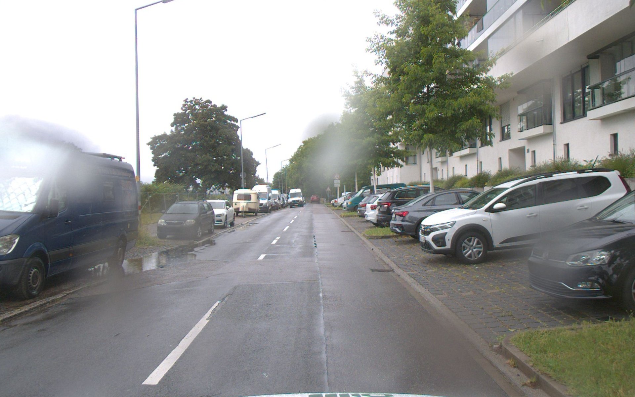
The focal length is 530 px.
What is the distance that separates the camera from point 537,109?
30882 millimetres

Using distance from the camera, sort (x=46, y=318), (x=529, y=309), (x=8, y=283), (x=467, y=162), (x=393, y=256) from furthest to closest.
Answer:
(x=467, y=162) > (x=393, y=256) > (x=8, y=283) > (x=46, y=318) > (x=529, y=309)

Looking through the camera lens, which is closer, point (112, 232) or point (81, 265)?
point (81, 265)

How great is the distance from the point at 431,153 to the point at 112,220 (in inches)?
396

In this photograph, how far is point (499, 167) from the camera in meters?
36.0

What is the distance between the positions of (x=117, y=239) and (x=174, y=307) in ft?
19.8

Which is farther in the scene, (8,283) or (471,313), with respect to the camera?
(8,283)

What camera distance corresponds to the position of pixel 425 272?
421 inches

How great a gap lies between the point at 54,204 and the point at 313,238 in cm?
1186

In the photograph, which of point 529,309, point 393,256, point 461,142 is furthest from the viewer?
point 461,142

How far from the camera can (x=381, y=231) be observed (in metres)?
19.8

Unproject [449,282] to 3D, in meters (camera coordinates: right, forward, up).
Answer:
(2.22, 9.35, -1.45)

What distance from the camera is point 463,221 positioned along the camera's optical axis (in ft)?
36.0

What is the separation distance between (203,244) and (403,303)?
1435cm

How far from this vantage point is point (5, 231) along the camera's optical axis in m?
8.62

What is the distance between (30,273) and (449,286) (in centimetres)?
703

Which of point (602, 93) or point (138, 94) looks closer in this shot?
point (138, 94)

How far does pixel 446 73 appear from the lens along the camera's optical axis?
56.8ft

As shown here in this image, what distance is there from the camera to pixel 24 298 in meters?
8.78

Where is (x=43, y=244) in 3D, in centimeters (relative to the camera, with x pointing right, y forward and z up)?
(-488, 933, -82)

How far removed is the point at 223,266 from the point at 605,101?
61.2 ft

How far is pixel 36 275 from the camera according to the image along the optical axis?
30.0 ft

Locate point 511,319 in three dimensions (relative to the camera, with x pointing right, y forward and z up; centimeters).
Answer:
(230, 651, -144)
